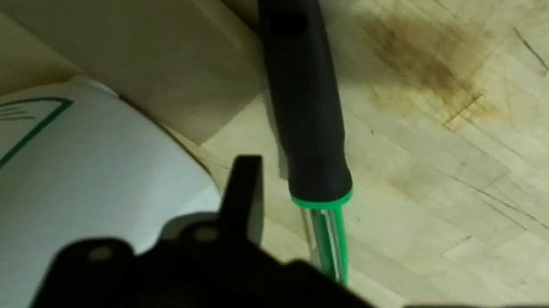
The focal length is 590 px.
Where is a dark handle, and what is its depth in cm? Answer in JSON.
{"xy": [294, 42], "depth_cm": 22.5}
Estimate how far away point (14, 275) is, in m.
0.191
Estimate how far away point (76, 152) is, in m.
0.242
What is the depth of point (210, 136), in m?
0.292
